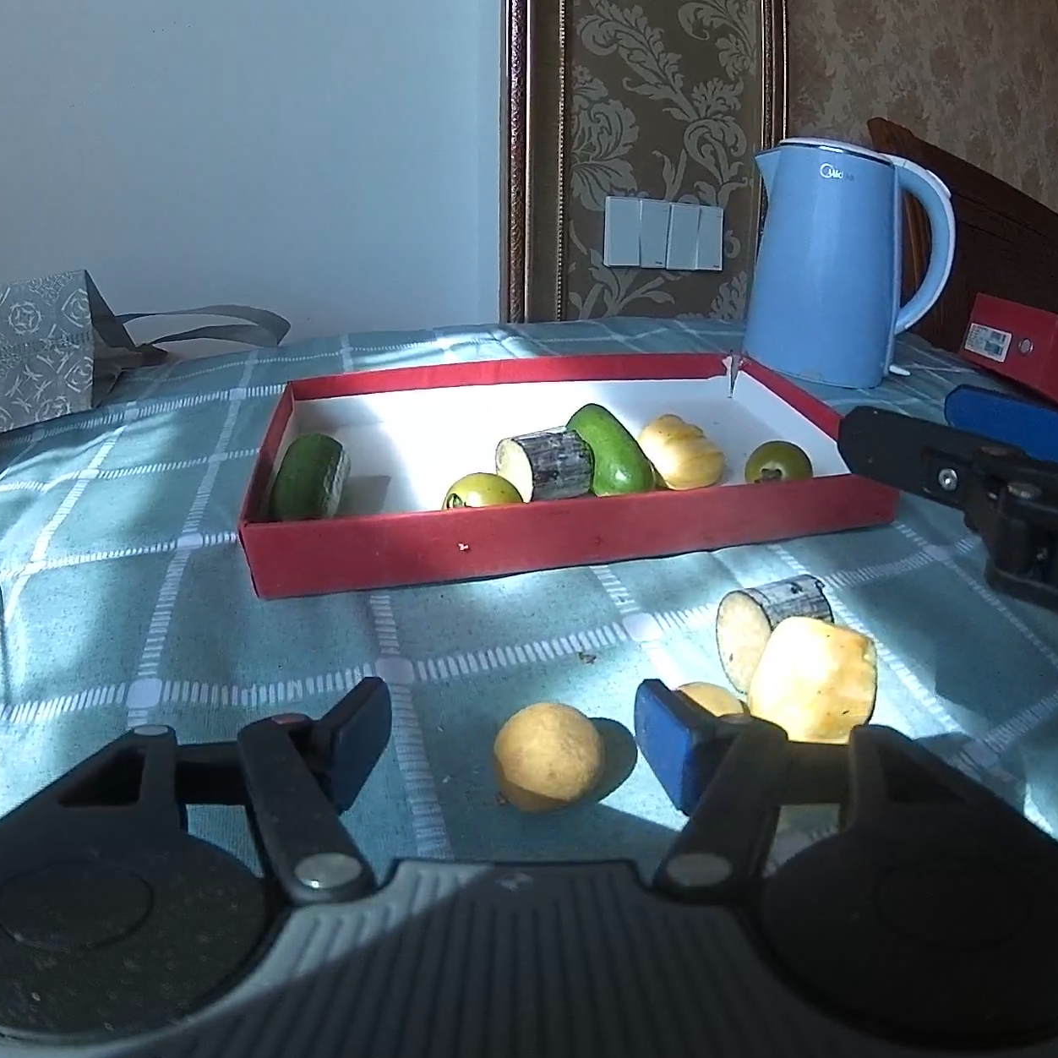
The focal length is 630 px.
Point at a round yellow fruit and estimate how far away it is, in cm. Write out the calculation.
Location: (550, 749)
Endpoints: (495, 766), (603, 744)
Span in pixels = √((603 − 495)² + (766 − 744)²) = 110 px
True span ≈ 2.8 cm
Depth = focal length × true span ÷ span in pixels = 630 × 2.8 ÷ 110 = 16.0 cm
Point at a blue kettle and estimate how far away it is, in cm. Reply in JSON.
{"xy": [827, 318], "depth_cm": 49.7}
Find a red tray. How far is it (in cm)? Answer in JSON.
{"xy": [414, 428], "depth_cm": 37.1}
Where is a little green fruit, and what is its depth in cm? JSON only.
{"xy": [780, 459], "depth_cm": 28.7}
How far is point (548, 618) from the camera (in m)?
0.232
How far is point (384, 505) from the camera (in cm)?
29.6
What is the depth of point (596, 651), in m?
0.218
